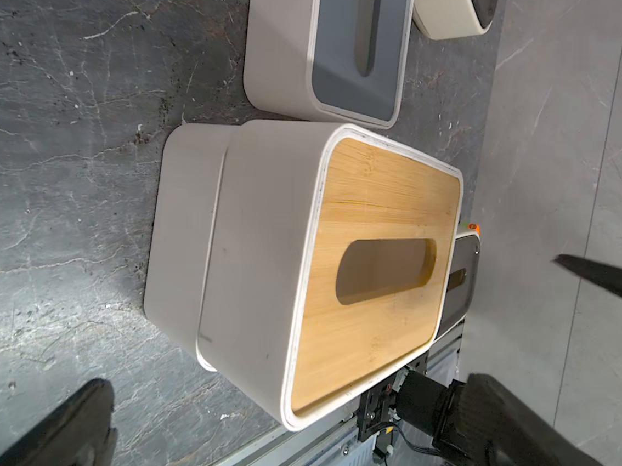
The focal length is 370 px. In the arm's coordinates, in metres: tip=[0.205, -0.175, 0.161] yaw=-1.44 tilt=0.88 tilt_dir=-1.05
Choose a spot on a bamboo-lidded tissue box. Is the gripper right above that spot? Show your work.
Bamboo-lidded tissue box: at (304, 231)
Where the gripper would land: (78, 264)
Error right in the image ~ 0.043 m
Error up in the image ~ 0.029 m
Image right, in the arm's axes = (cos(yaw), sin(yaw)) = (cos(-1.44), sin(-1.44)) = (0.130, -0.991)
Image up, in the arm's axes = (-sin(yaw), cos(yaw)) = (0.991, 0.130)
Move = error right * image right + error up * image up = 0.043 * (0.130, -0.991) + 0.029 * (0.991, 0.130) = (0.034, -0.039) m
Goal = tip + move = (0.205, -0.175) + (0.034, -0.039) = (0.239, -0.214) m
Distance to move = sqrt(0.034**2 + (-0.039)**2) = 0.052 m
Lined up (within 0.02 m)? 0.052 >= 0.02, so no
